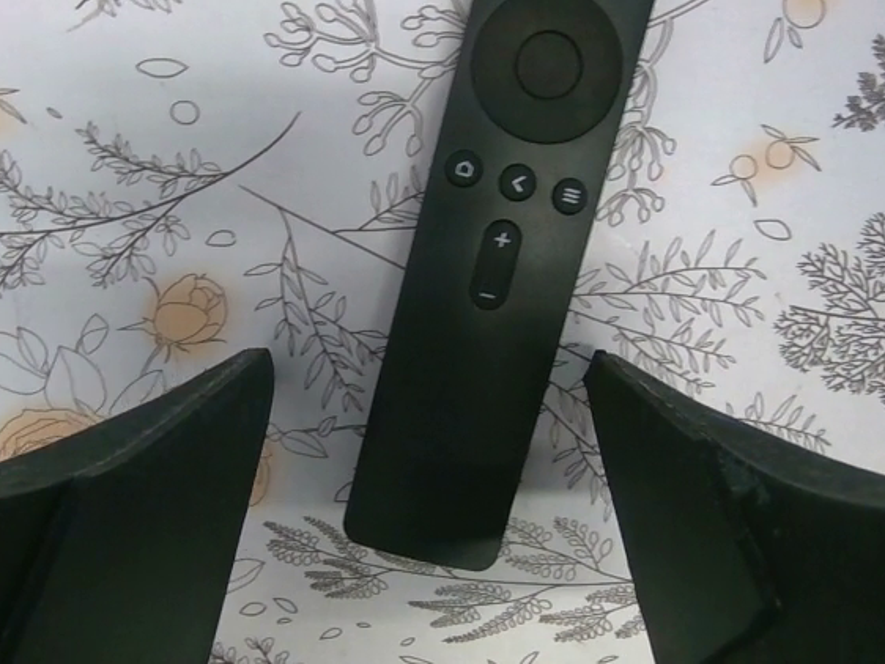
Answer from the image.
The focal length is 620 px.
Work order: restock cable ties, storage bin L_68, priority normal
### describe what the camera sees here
A slim black remote control lies on a white surface printed with line-drawn leaves and pale orange flowers, with a dark gripper finger on each side.

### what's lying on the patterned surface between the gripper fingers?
A remote control is lying on the patterned surface.

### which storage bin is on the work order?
L_68

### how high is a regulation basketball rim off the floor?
10 feet, about 3.05 m

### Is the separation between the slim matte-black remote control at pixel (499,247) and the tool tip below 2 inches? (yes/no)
yes

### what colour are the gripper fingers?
The gripper fingers are black.

